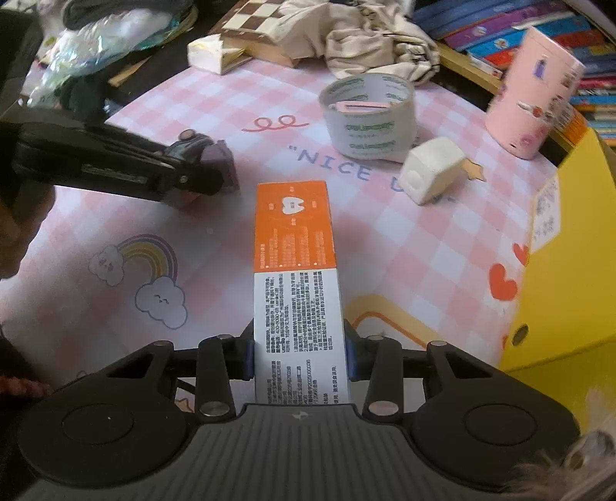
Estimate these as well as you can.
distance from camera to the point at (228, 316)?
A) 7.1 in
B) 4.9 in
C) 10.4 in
A)
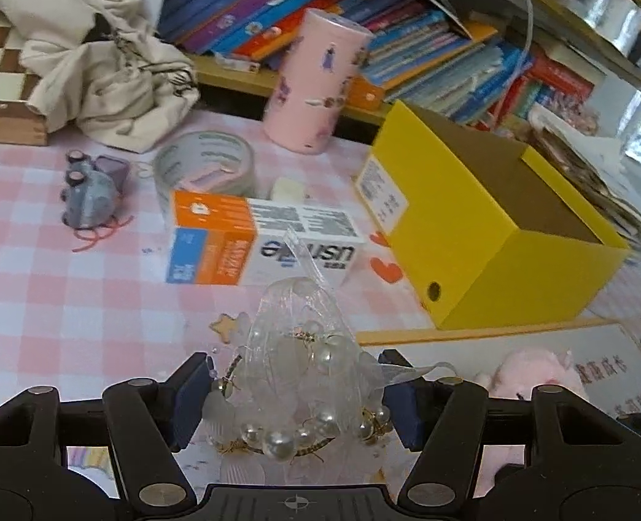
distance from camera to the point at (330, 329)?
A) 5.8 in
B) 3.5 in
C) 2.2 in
A)
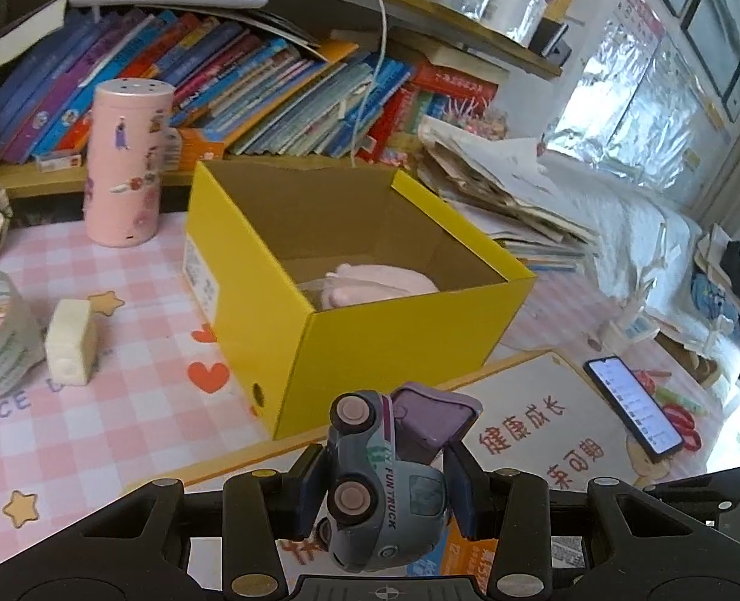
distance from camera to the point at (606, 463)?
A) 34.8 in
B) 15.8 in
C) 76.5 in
B)
